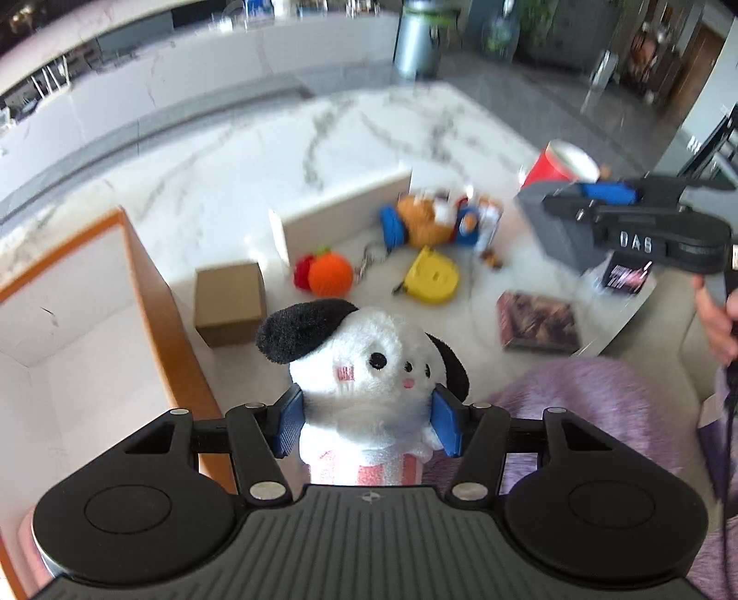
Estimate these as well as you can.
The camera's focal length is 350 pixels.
measured depth of the surface at x=189, y=244:
13.9 inches
distance from camera to the surface at x=257, y=233:
14.5 inches
deeper object, the surface at x=508, y=123 vs the surface at x=482, y=244:
the surface at x=508, y=123
estimated 3D distance, the surface at x=189, y=244 to the surface at x=96, y=315:
5.4 inches
the surface at x=188, y=112 behind the surface at x=402, y=243 (depth):
35.3 inches
the surface at x=96, y=315 depth from viewpoint:
10.6 inches
